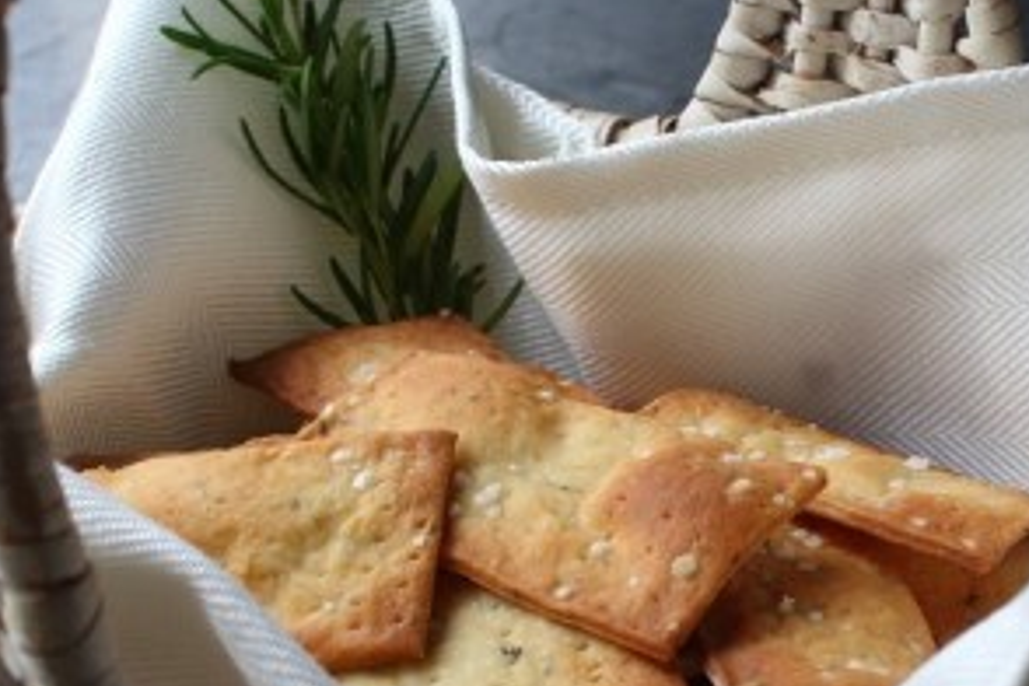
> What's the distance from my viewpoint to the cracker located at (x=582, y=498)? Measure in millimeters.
571 millimeters
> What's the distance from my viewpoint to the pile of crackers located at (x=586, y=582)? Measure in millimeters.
554 millimeters
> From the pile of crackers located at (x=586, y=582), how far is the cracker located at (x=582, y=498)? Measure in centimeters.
2.2 centimeters
